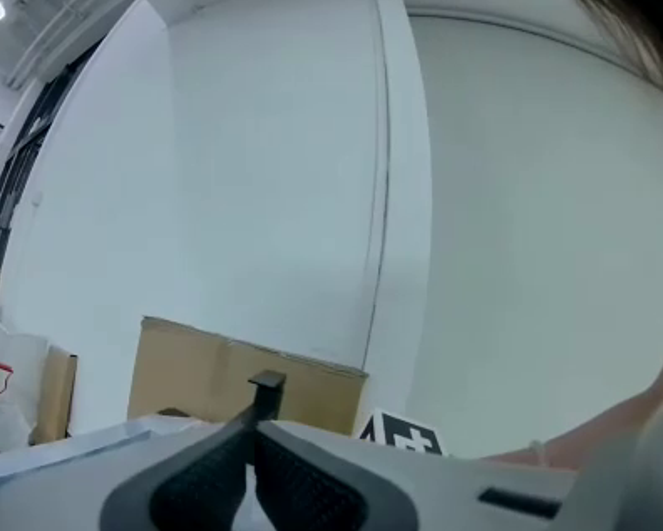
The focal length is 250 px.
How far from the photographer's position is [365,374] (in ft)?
1.560

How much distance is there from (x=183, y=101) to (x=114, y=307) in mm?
866

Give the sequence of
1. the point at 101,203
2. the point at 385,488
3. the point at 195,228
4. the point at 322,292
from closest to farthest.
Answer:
the point at 385,488 < the point at 322,292 < the point at 195,228 < the point at 101,203

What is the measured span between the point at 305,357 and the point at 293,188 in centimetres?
41.6

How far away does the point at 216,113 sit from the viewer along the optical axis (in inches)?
30.39

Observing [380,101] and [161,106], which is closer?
[380,101]

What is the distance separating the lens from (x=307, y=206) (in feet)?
2.041

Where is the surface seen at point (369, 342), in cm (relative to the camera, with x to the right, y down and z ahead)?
(7.9, 15.1, 50.1)

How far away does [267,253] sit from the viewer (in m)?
0.599

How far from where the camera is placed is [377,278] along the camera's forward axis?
1.802 feet

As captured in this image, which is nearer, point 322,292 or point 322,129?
point 322,292

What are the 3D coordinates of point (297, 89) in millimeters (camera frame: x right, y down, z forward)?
(-78, -568, 747)

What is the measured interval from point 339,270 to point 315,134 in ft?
1.288

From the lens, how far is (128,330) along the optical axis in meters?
0.581

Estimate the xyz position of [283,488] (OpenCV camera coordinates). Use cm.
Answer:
(-1.2, 8.2, 7.2)

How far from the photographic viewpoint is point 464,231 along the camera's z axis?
0.804 meters

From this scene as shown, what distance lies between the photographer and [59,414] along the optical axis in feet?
1.510

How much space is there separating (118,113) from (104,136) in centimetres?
15.5

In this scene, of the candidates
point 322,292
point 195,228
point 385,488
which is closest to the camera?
point 385,488

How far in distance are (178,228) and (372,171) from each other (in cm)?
56.0

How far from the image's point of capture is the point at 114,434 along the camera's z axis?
262 millimetres

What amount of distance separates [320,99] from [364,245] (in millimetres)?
483

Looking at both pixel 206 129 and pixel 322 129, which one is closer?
pixel 322 129
